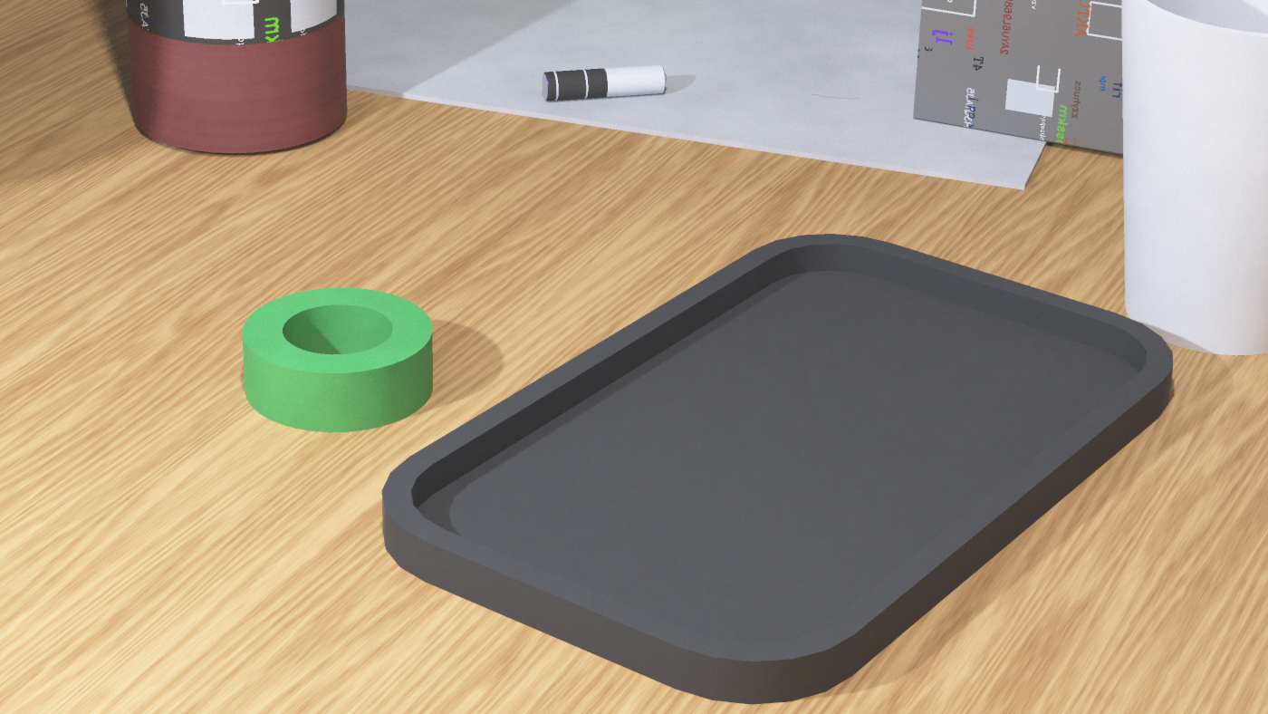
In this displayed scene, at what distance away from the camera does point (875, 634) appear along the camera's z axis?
688mm

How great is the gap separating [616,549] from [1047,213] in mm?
270

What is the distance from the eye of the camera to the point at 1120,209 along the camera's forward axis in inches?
36.89

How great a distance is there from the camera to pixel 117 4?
1089 millimetres

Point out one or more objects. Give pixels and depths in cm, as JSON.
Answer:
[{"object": "battery", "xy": [603, 82], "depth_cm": 100.3}]

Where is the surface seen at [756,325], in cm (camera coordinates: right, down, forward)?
(3.8, -1.0, 84.6)

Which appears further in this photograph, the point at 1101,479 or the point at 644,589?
the point at 1101,479

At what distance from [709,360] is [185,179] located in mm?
219

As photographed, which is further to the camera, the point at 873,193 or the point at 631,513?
the point at 873,193

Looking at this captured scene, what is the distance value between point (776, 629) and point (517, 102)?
35.6cm

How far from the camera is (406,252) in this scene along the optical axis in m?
0.894

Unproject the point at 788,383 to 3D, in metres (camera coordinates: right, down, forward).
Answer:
(0.045, 0.008, 0.813)

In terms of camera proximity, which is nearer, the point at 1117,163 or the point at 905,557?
the point at 905,557

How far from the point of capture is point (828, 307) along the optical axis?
0.859 meters

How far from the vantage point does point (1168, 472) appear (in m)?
0.778

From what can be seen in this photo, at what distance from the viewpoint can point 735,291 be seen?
855 millimetres

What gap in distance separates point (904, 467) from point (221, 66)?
305mm

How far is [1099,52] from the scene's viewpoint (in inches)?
37.80
